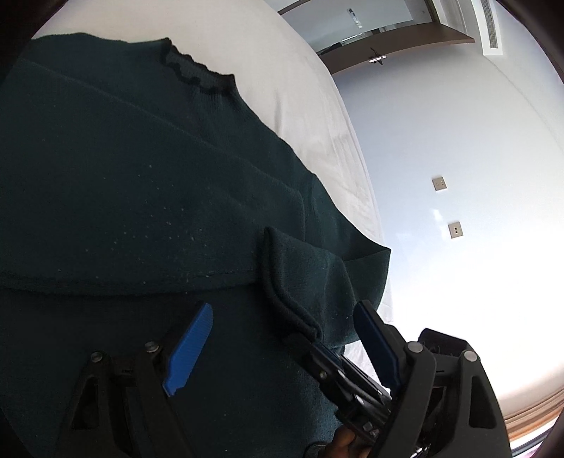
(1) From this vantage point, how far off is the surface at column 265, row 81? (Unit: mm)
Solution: about 235 mm
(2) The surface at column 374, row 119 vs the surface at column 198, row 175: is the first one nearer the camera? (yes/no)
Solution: no
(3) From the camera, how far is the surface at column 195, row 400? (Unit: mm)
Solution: about 85 mm
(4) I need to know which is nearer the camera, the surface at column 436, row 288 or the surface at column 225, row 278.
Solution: the surface at column 225, row 278
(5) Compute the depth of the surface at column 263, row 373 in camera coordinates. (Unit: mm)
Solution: about 126 mm
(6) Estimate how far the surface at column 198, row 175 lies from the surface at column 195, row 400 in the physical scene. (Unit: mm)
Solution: about 126 mm
